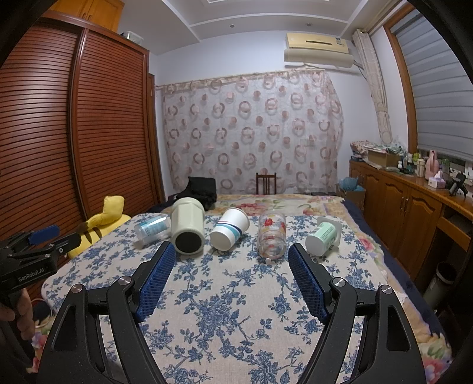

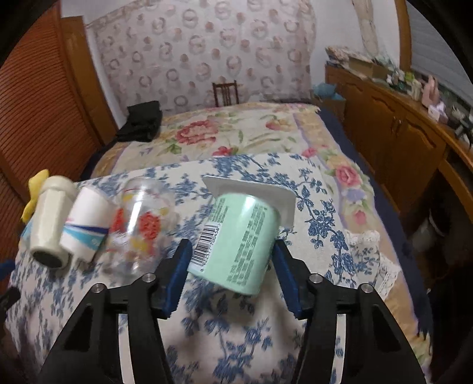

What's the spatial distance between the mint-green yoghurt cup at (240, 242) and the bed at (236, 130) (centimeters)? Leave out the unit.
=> 88.2
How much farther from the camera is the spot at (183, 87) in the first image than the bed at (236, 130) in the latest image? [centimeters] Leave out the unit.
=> 110.5
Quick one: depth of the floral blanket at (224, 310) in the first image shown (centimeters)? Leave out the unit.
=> 22.1
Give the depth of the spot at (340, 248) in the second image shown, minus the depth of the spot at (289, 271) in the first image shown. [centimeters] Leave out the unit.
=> -13.8
